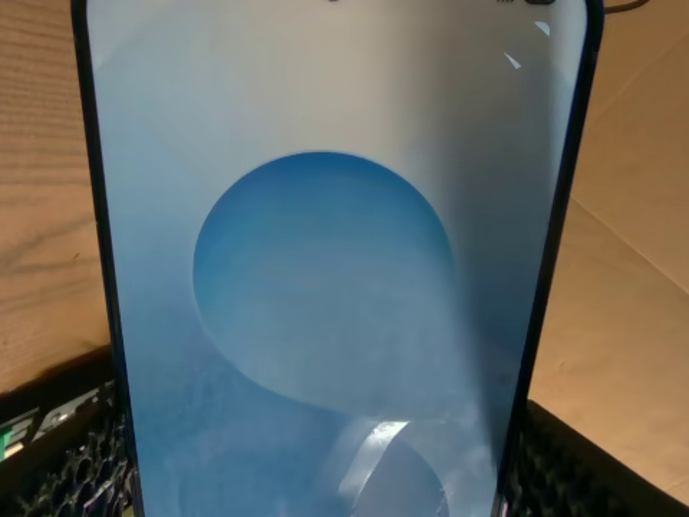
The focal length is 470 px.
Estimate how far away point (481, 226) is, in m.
0.073
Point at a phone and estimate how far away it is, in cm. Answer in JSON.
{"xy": [333, 138], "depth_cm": 6.8}
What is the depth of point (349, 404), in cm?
8.3
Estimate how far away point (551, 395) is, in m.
0.814
